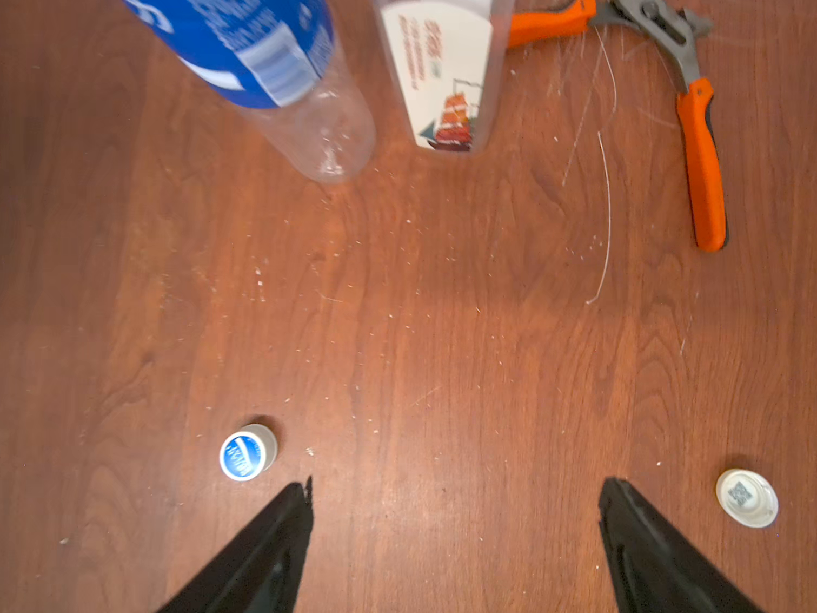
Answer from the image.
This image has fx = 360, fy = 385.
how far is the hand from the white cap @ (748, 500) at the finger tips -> 0.246 metres
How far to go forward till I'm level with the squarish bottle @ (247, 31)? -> 0.084 metres
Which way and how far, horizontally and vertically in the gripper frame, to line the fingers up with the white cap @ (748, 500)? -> Right 0.188 metres; down 0.128 metres
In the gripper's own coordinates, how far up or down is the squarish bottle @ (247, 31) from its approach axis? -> Up 0.108 metres
